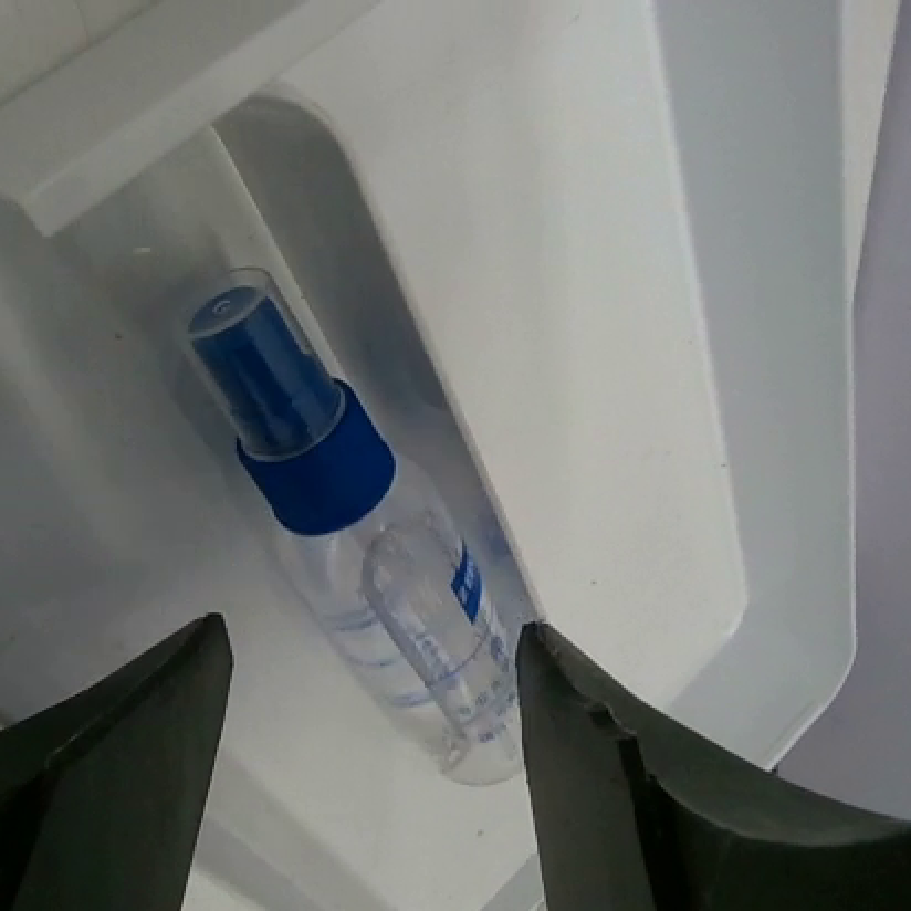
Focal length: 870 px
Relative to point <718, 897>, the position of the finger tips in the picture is higher.
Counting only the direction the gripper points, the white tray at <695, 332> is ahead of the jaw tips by 0.104 m.
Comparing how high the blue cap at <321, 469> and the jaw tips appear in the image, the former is higher.
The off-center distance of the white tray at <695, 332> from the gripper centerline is 0.080 m to the right.
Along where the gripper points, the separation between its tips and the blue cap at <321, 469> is 0.015 m.
